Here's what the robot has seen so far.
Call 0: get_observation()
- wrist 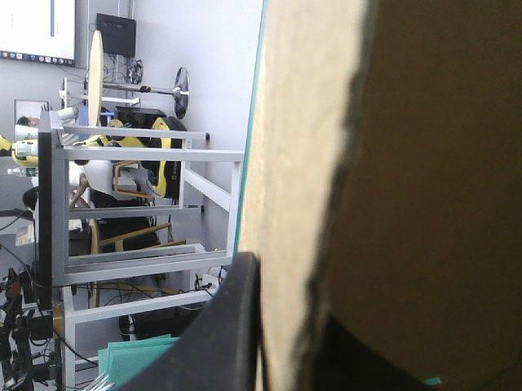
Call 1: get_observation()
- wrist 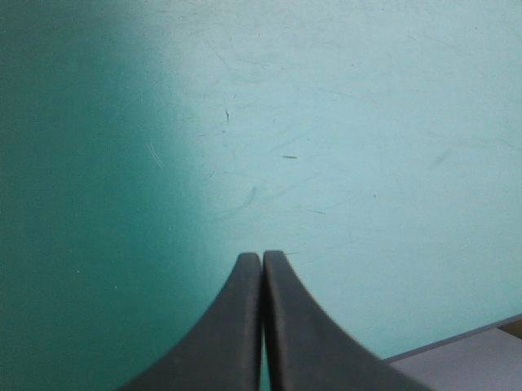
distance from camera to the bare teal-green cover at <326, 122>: 0.27 m
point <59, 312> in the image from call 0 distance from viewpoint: 1.72 m
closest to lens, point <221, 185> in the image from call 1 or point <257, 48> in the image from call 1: point <221, 185> in the image from call 1
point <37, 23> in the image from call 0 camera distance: 4.43 m
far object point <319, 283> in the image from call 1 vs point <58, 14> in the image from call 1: point <58, 14> in the image from call 1
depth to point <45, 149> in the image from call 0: 1.54 m
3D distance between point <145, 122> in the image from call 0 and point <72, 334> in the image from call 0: 2.24 m
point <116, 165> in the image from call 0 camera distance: 4.06 m
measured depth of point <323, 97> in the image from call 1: 0.28 m
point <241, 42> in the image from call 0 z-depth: 2.26 m
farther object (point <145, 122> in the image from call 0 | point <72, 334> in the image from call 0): point <145, 122> in the image from call 0
